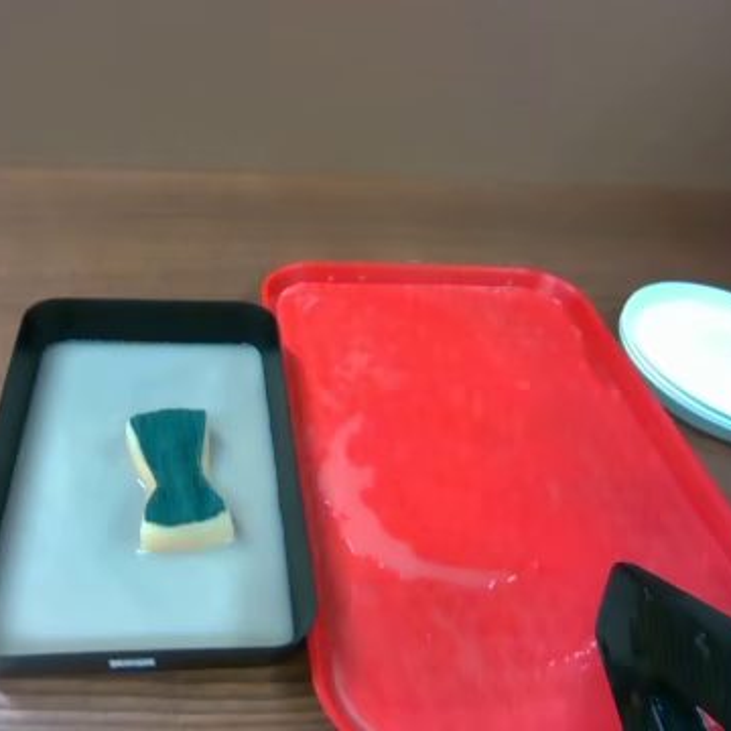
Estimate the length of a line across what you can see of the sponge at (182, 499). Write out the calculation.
True span ≈ 9.1 cm
Endpoints: (170, 408), (189, 551)
Span in the image = sqrt((189 - 170)^2 + (551 - 408)^2) = 144 px
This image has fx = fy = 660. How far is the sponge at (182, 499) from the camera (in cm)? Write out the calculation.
Depth = focal length * true span / span in the image = 660 * 9.1 / 144 = 41.7 cm
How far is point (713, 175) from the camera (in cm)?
81.9
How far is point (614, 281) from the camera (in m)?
0.644
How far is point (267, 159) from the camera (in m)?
0.728
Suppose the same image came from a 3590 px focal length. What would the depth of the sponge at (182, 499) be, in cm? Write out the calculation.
Depth = focal length * true span / span in the image = 3590 * 9.1 / 144 = 226.9 cm
